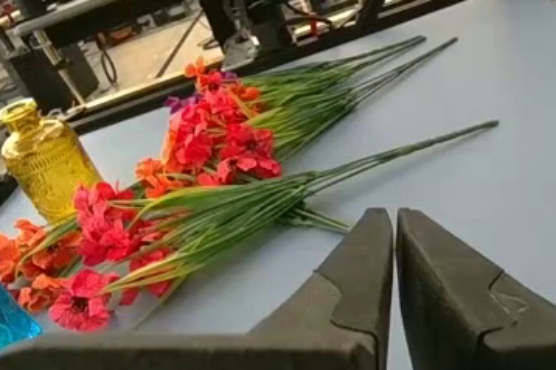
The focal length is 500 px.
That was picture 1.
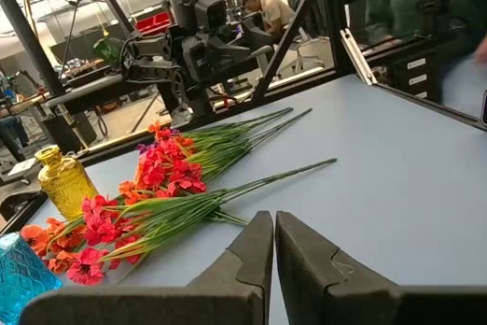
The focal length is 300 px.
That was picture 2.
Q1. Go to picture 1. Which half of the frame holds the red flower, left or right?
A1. left

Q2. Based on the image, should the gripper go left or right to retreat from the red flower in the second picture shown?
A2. right

